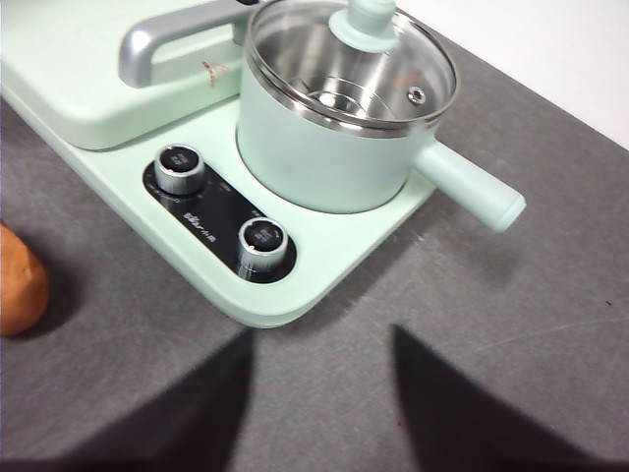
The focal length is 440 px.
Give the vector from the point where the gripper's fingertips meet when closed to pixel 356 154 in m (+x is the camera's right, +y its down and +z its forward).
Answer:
(0.022, -0.083, 0.173)

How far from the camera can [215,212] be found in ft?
1.039

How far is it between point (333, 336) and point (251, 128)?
170 mm

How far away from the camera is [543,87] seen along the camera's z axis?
647 millimetres

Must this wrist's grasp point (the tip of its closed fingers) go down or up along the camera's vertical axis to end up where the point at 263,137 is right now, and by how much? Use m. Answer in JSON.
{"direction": "up", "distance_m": 0.099}

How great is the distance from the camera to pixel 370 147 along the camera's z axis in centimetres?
29.2

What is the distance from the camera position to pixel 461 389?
8.6cm

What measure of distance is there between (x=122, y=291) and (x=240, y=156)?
13.6 centimetres

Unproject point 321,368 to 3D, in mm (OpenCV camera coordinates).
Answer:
(0, 99, 327)

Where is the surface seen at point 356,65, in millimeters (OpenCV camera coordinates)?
(23, -117, 308)

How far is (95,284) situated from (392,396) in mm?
232

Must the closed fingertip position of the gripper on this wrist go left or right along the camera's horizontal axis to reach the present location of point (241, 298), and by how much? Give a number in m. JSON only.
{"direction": "left", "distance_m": 0.053}

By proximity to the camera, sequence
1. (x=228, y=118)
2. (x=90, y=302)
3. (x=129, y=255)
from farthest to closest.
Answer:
(x=228, y=118) > (x=129, y=255) > (x=90, y=302)

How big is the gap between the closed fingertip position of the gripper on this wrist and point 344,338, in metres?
0.229

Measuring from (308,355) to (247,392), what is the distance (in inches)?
8.68

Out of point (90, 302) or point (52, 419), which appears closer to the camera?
point (52, 419)

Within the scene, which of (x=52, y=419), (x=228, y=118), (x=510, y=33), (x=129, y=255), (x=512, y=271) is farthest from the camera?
(x=510, y=33)

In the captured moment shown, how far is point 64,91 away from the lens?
0.310m

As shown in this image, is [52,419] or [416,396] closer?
[416,396]

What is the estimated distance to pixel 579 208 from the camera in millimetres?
511

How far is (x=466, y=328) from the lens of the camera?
0.377m

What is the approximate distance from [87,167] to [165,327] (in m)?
0.127

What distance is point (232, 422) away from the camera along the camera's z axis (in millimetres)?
102

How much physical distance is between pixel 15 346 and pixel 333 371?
8.37 inches

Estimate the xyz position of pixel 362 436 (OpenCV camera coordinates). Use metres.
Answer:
(0.027, 0.138, 0.305)

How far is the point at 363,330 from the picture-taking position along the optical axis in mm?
353

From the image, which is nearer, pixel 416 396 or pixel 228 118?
pixel 416 396
